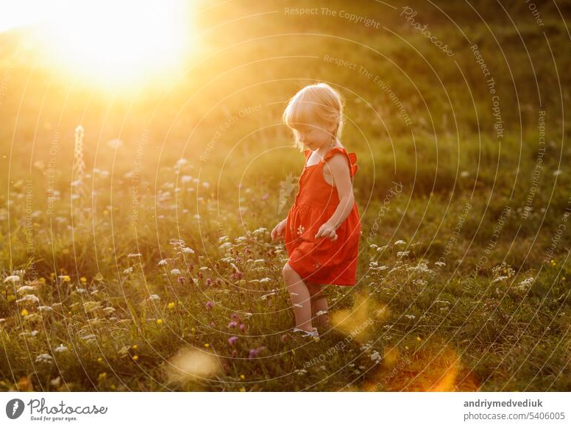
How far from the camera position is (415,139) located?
7715mm

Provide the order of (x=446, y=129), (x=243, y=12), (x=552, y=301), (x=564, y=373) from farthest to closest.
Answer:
1. (x=243, y=12)
2. (x=446, y=129)
3. (x=552, y=301)
4. (x=564, y=373)

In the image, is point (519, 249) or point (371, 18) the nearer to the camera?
point (519, 249)

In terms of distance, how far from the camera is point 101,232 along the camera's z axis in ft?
17.5

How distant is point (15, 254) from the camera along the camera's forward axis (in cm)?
490

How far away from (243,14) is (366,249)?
8.00 meters

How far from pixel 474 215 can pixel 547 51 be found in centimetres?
595

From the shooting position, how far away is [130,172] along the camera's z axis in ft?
22.5

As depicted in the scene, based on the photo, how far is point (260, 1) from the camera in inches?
476

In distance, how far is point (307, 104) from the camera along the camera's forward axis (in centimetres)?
356

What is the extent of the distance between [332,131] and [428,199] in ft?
10.5

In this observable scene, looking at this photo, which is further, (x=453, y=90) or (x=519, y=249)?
(x=453, y=90)

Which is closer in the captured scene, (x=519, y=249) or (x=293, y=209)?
(x=293, y=209)

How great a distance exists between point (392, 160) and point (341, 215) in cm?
379

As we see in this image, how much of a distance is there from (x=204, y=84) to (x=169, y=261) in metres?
5.46

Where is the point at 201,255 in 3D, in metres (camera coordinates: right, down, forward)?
(-0.73, 0.36, 4.85)

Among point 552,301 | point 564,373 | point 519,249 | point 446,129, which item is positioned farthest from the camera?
point 446,129

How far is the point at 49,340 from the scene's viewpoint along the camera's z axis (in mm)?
3771

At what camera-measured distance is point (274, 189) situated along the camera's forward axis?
6535 millimetres

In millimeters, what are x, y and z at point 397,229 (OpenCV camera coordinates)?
(1178, 158, 5883)

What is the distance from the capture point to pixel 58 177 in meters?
7.13

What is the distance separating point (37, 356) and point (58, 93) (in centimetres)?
623

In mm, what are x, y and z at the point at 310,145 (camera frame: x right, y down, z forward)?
(170, -462, 3760)
